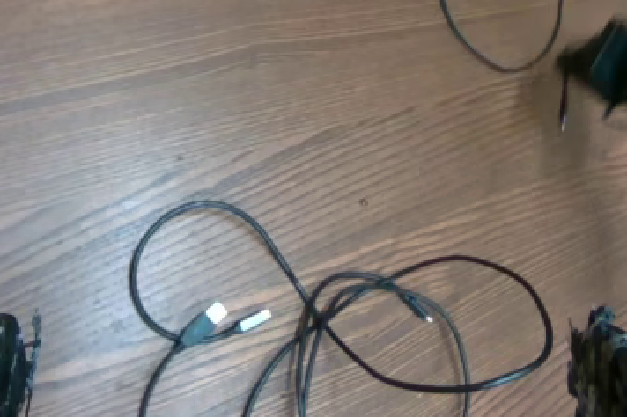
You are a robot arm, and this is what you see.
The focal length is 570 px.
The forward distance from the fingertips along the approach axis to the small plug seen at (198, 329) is 275mm.
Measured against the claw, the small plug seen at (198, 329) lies left.
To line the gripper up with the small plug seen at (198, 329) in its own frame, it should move 89mm to the left and 262mm down.
